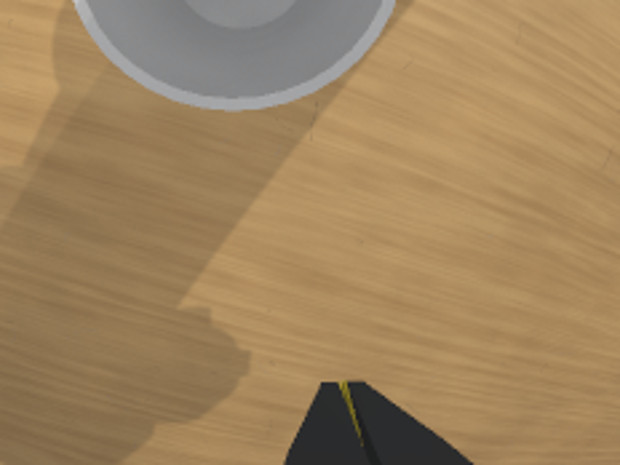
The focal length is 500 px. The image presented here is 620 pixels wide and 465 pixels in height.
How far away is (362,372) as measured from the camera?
26.1 centimetres

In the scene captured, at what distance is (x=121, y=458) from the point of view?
28.0 cm

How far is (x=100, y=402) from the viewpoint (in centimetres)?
25.6

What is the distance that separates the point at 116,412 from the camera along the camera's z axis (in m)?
0.261

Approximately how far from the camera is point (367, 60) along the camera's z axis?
188 millimetres

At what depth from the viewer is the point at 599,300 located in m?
0.258

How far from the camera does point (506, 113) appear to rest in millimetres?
203

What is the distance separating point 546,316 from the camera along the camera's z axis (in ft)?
0.847
